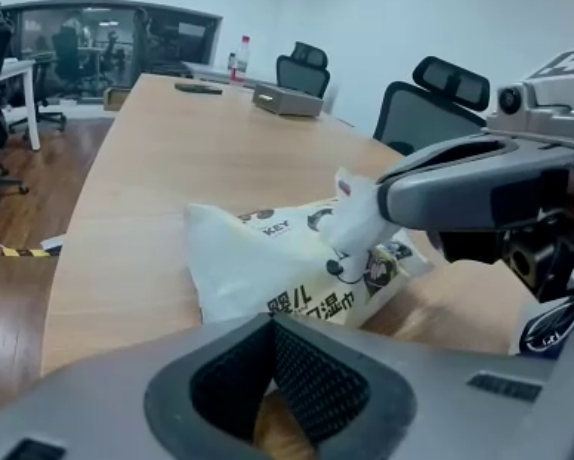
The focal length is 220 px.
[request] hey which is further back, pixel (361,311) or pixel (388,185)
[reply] pixel (361,311)
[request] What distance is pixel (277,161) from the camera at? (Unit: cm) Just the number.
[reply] 31.5
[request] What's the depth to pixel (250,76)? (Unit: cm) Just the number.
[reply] 190.1
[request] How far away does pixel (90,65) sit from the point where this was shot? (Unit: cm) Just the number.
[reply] 161.1
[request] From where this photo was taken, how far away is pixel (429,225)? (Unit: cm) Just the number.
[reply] 9.1
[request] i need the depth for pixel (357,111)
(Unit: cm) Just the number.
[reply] 169.9
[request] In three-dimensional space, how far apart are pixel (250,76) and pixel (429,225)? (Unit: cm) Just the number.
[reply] 240.7
